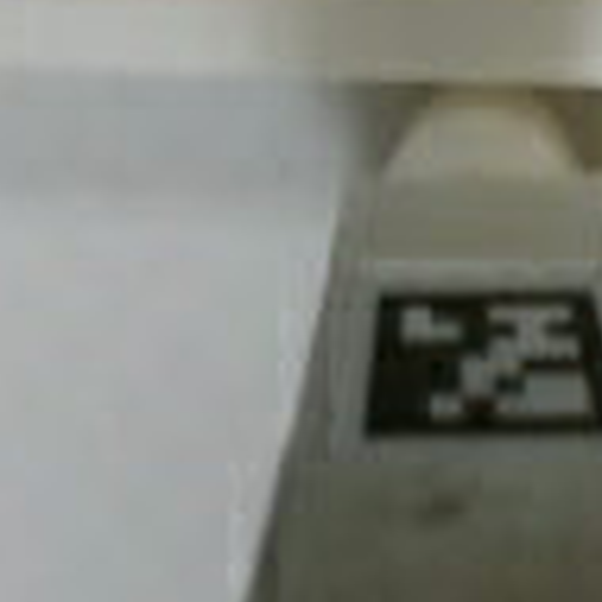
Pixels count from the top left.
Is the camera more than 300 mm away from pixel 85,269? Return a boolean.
false
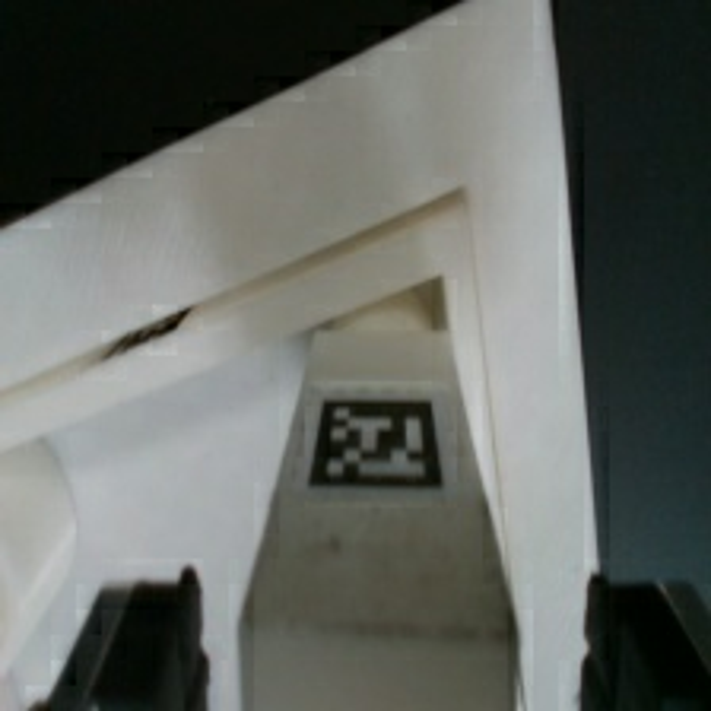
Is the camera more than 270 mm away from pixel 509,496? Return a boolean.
false
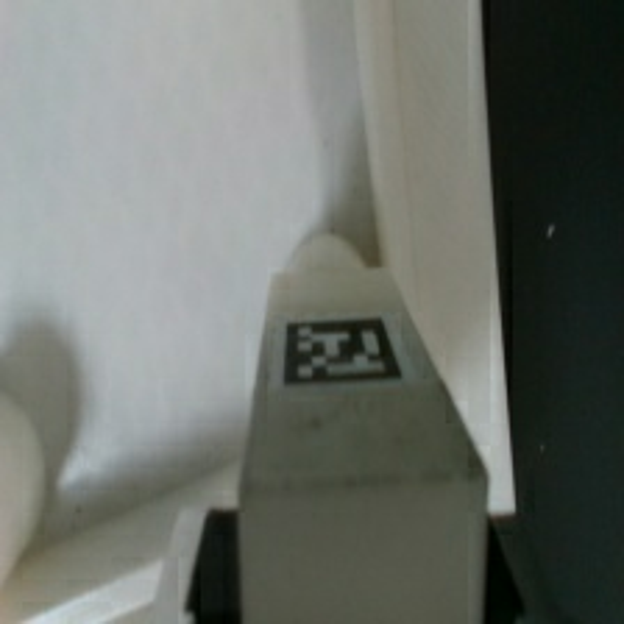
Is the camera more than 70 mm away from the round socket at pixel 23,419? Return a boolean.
true
